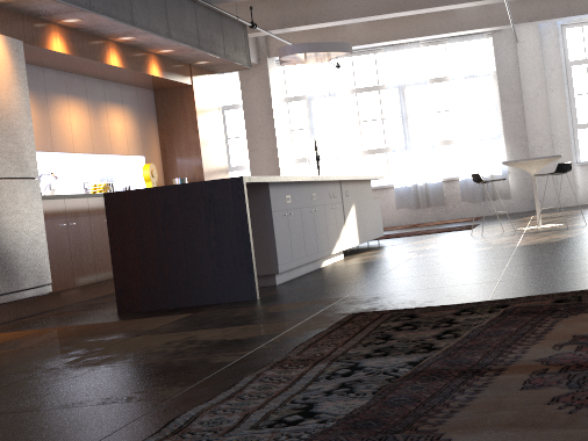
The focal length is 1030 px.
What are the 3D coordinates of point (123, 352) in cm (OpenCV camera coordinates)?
(-92, 72, 580)

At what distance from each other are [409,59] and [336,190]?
10177 millimetres

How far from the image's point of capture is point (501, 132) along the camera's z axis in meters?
21.1

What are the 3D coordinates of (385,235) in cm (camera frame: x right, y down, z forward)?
(154, 25, 1734)

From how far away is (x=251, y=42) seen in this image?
18.9 metres

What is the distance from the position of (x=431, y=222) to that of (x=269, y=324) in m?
15.2

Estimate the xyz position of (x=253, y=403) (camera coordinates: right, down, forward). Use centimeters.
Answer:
(-14, 64, 365)

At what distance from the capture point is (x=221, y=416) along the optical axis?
3443 mm

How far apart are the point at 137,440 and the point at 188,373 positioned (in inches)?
51.5

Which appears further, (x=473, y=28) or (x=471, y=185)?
(x=471, y=185)

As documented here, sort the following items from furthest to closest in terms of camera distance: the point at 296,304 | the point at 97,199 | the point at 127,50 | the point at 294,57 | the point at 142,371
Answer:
the point at 294,57
the point at 127,50
the point at 97,199
the point at 296,304
the point at 142,371

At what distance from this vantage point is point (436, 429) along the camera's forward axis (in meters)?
2.83

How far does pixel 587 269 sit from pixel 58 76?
664 centimetres

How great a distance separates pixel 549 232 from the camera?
40.0 ft

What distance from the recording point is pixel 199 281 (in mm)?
8157

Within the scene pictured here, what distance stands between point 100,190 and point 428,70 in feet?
36.6

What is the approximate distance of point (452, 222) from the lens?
1959cm

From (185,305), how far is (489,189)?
1359 cm

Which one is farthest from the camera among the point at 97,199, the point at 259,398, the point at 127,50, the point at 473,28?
the point at 473,28

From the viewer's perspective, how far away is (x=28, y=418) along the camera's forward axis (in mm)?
4097

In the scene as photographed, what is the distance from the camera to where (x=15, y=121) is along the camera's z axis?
30.3ft

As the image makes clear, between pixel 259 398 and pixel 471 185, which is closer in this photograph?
pixel 259 398
